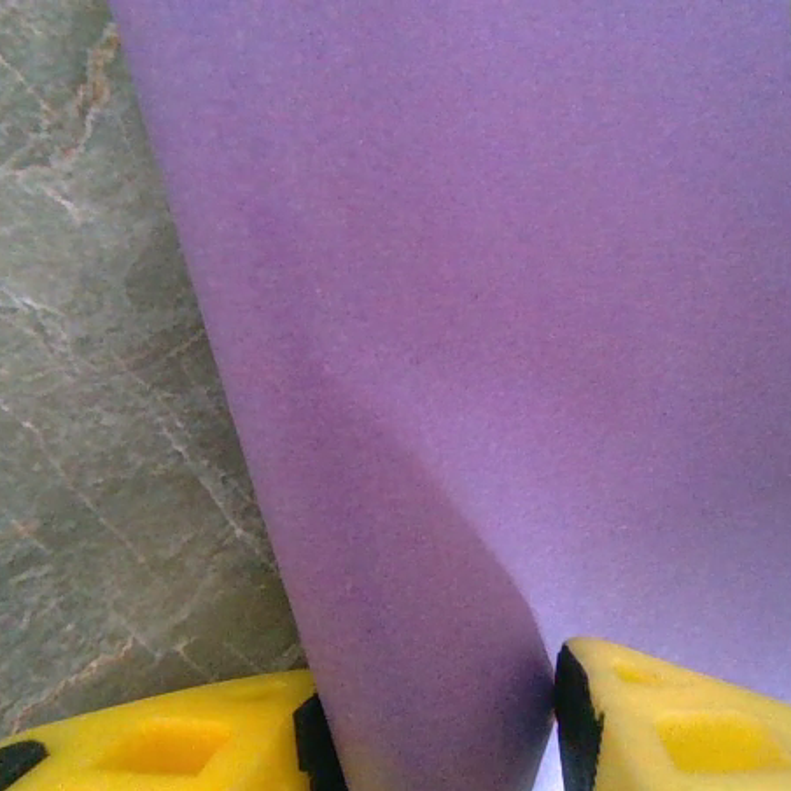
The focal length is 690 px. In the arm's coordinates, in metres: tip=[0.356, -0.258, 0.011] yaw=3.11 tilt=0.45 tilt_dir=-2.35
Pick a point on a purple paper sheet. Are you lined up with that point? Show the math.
Purple paper sheet: pixel (496, 237)
Where the gripper would land: (429, 676)
Error right in the picture ≈ 0.008 m
Error up in the picture ≈ 0.058 m
Picture right, in the arm's axes = (cos(yaw), sin(yaw)) = (cos(3.11), sin(3.11)) = (-1.000, 0.032)
Picture up, in the arm's axes = (-sin(yaw), cos(yaw)) = (-0.032, -1.000)
Move = error right × picture right + error up × picture up = 0.008 × (-1.000, 0.032) + 0.058 × (-0.032, -1.000) = (-0.010, -0.058) m
Target = tip + move = (0.356, -0.258) + (-0.010, -0.058) = (0.346, -0.316) m
Distance to move = √((-0.010)² + (-0.058)²) = 0.059 m
Lined up (within 0.02 m)? 0.059 ≥ 0.02, so no
